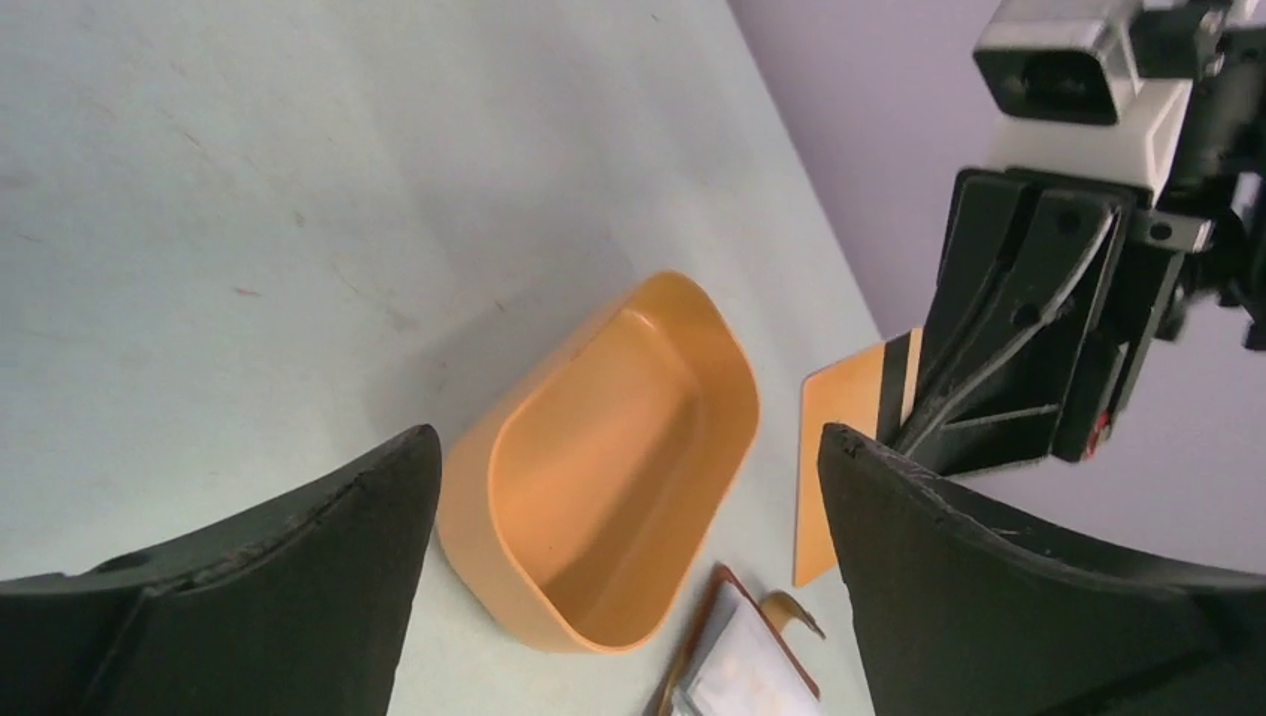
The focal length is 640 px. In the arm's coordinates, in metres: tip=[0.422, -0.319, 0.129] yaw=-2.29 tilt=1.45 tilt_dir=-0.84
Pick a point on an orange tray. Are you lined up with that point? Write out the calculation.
Orange tray: at (591, 470)
Where the gripper would land if lowered vertically: (377, 532)
Gap right in the picture ~ 0.097 m
Gap up in the picture ~ 0.047 m
Picture right, in the arm's axes = (cos(yaw), sin(yaw)) = (cos(-2.29), sin(-2.29)) = (-0.659, -0.752)
Picture up, in the arm's axes = (-sin(yaw), cos(yaw)) = (0.752, -0.659)
Move = gap right * picture right + gap up * picture up = 0.097 * (-0.659, -0.752) + 0.047 * (0.752, -0.659) = (-0.029, -0.104) m
Goal = tip + move = (0.422, -0.319) + (-0.029, -0.104) = (0.393, -0.423) m
Length of the move = sqrt((-0.029)**2 + (-0.104)**2) = 0.108 m
Lined up (within 0.02 m)? 0.108 >= 0.02, so no
